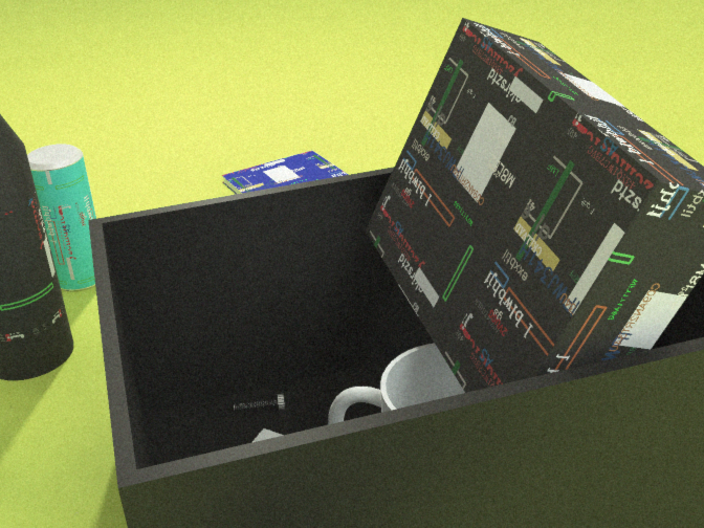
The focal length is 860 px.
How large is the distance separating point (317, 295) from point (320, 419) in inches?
3.64

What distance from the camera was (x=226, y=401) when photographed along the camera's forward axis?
66.4cm

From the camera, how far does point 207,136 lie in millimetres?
1140

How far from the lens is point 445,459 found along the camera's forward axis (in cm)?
41.1

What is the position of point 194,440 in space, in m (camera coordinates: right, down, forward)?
(-0.116, 0.130, 0.628)

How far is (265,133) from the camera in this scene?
114.1 centimetres

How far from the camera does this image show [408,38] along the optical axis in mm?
1484

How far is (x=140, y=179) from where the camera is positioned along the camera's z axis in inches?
40.60

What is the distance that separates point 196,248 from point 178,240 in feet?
0.048

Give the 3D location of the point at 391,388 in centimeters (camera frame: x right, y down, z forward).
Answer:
(2.4, 7.8, 53.9)

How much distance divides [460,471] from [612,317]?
10.5cm

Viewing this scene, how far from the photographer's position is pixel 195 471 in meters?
0.368

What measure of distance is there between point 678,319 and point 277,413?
29.3 centimetres

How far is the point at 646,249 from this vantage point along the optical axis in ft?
1.325

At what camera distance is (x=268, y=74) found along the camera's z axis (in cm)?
134.9

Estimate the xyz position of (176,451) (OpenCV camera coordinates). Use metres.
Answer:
(-0.127, 0.136, 0.619)
